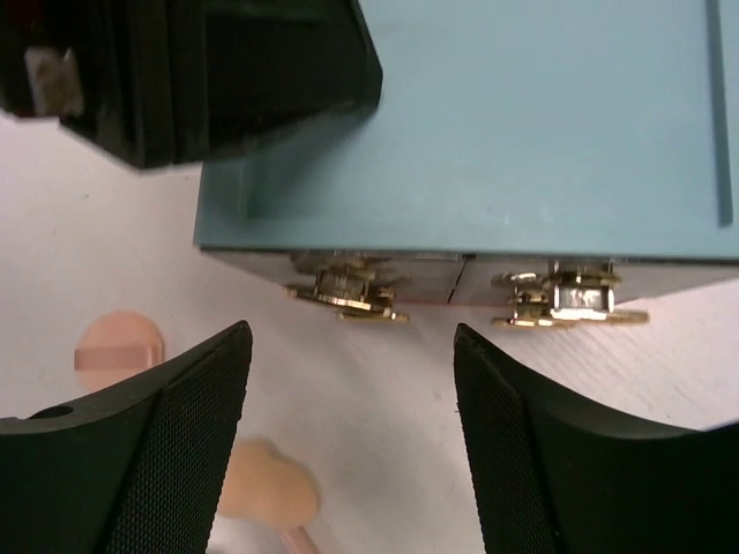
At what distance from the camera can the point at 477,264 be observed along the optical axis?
0.137 meters

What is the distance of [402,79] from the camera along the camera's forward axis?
0.442 ft

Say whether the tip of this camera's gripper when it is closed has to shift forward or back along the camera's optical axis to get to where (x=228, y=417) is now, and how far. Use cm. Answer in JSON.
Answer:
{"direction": "back", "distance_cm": 2.4}

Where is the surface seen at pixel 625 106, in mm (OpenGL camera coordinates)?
(71, 50, -125)

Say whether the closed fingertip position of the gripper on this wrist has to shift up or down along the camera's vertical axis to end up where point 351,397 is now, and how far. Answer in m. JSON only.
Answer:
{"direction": "down", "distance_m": 0.050}

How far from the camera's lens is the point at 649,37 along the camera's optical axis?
12.7cm

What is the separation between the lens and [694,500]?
0.044 meters

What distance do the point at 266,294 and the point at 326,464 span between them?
10.8 centimetres

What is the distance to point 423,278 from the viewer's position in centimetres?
17.2

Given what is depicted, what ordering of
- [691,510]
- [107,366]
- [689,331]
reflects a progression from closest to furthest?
[691,510] < [689,331] < [107,366]

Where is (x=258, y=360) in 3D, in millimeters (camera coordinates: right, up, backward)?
(-68, -47, -276)

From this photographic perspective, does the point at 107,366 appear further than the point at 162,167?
Yes

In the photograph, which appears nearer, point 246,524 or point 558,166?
point 558,166

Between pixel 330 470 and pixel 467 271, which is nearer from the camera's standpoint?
pixel 467 271

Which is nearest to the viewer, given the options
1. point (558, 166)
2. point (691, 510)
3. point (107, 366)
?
point (691, 510)

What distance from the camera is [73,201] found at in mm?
311

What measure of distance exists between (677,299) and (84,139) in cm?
28.4

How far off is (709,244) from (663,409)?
166mm

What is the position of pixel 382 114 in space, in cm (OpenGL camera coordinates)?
(0.4, 5.0, -13.4)

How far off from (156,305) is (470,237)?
23.6 cm

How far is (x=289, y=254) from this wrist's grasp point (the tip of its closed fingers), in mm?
34

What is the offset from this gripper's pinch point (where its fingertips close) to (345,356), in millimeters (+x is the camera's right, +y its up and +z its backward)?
(-8, -27, -121)

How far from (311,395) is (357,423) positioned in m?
0.032

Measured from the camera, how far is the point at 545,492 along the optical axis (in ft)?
0.233

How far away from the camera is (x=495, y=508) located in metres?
0.098

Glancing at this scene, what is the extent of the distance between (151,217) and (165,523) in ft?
0.835

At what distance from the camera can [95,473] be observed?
0.065 m
